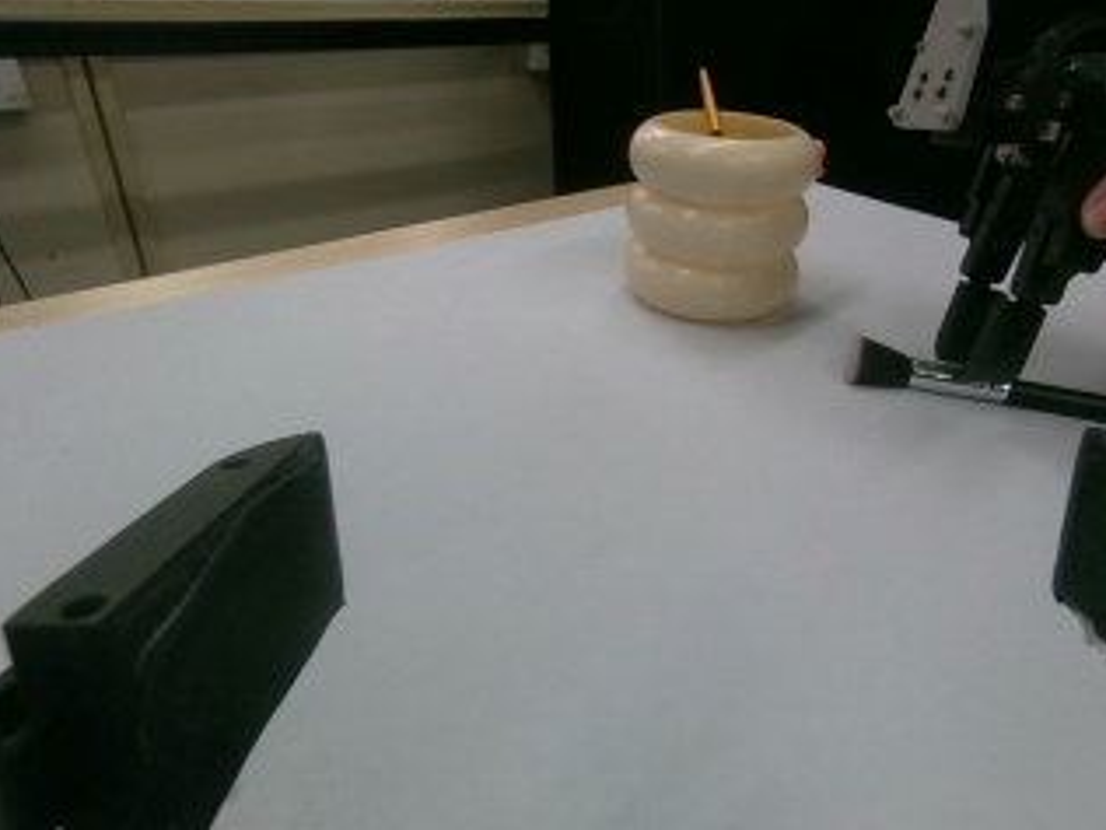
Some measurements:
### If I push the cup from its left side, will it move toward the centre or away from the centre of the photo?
Away from the centre.

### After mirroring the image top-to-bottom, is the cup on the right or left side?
Right.

